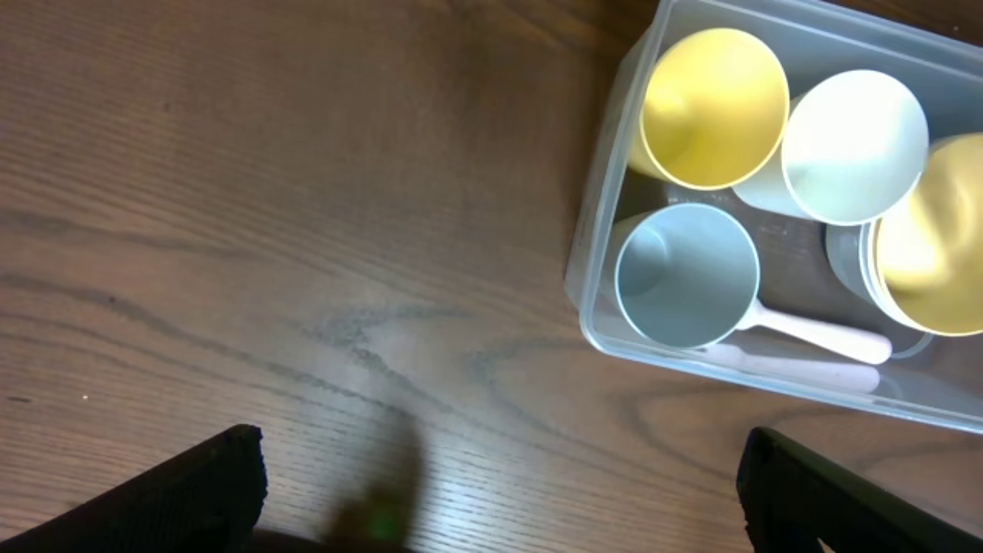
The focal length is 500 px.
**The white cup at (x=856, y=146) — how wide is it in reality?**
2.8 inches.

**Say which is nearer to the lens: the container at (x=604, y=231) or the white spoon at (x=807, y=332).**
The container.

